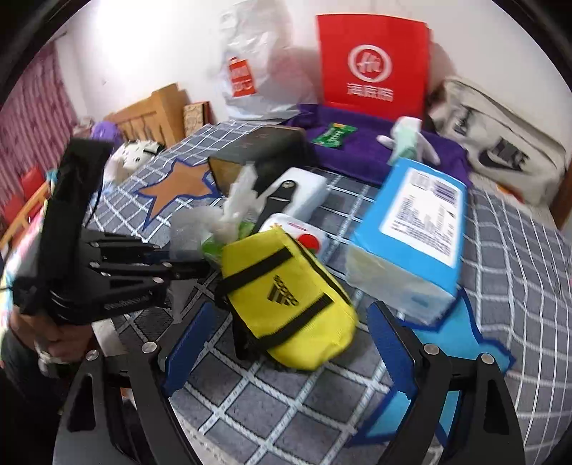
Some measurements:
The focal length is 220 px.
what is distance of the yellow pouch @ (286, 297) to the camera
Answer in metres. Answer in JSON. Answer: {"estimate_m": 0.157}
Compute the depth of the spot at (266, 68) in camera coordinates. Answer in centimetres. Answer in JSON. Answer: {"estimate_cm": 35.3}
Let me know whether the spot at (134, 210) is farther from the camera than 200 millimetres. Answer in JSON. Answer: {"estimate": true}
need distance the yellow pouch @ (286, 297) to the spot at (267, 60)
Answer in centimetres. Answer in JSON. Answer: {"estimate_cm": 46.0}
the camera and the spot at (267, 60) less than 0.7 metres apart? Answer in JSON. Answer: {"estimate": true}
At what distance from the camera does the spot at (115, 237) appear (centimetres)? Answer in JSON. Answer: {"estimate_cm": 16.3}
